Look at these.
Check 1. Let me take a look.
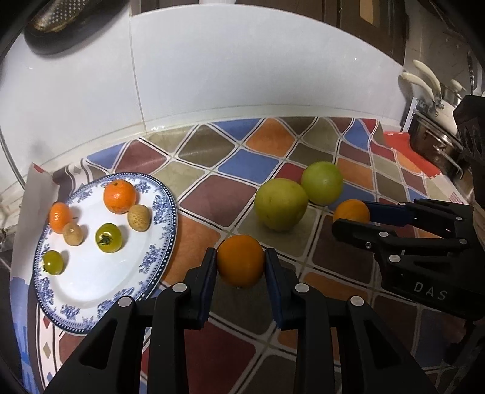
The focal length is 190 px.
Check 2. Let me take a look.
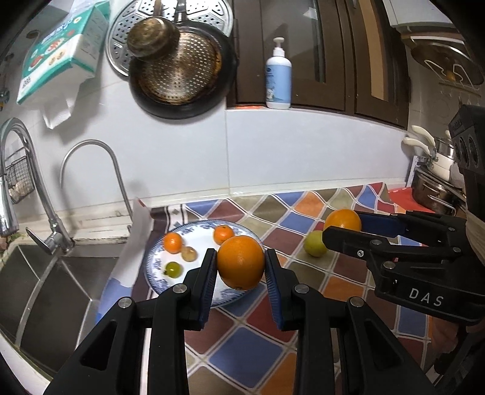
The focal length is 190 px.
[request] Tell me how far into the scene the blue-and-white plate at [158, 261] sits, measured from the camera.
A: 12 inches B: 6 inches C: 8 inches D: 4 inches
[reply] A: 12 inches
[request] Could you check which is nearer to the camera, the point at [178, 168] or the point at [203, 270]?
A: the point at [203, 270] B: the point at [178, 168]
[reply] A: the point at [203, 270]
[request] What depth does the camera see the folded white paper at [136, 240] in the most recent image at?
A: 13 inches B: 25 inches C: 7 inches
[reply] A: 13 inches
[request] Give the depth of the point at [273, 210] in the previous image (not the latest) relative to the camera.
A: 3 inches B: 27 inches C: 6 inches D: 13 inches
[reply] C: 6 inches
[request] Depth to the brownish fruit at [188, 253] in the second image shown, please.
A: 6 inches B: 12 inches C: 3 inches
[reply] B: 12 inches
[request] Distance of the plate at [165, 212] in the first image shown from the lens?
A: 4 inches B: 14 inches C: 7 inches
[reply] C: 7 inches
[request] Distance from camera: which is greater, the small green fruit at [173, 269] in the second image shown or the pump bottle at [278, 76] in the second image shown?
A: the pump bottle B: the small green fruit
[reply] A: the pump bottle
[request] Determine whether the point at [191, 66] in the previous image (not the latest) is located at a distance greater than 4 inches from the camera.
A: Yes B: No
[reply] A: Yes
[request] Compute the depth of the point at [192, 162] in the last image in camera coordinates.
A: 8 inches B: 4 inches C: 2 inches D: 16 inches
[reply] D: 16 inches
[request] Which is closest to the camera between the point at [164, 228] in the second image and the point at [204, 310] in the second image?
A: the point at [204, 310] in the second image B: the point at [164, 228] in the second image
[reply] A: the point at [204, 310] in the second image
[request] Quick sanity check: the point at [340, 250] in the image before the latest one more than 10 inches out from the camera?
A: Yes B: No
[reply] B: No
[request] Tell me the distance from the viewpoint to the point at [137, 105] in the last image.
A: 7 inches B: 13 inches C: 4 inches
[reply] B: 13 inches
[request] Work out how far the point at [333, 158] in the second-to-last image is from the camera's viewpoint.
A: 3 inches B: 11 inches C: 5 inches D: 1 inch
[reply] B: 11 inches
